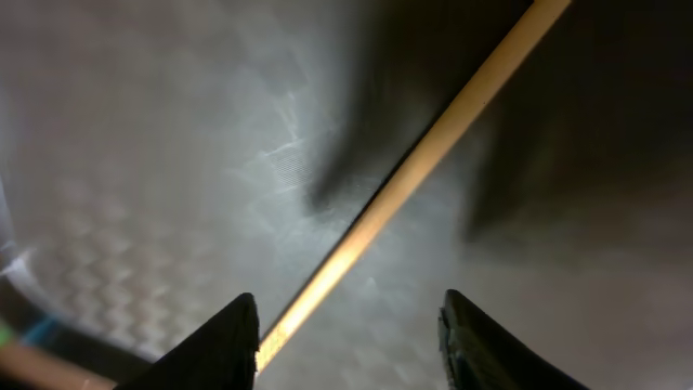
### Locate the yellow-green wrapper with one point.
I don't see the yellow-green wrapper anywhere in the frame.

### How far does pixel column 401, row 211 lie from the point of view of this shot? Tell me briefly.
The camera is separated from pixel column 401, row 211 by 4.3 in.

